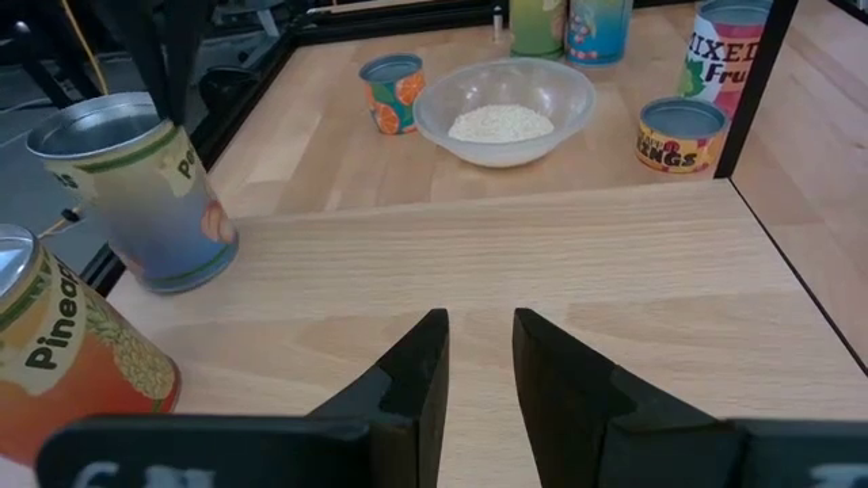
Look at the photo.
Pushing the low yellow can at column 682, row 124 to the tall can at column 83, row 368 moves it, in depth from the camera, closer
In image terms, to be aligned with the gripper, the silver-topped can at column 115, row 153 must travel to the right.
The horizontal direction the tall can at column 83, row 368 must move in the image to reach the low yellow can at column 682, row 124 is right.
toward the silver-topped can at column 115, row 153, the camera-relative depth direction for the low yellow can at column 682, row 124: closer
In image terms, the vertical direction the silver-topped can at column 115, row 153 must move to reach the tall can at column 83, row 368 is down.
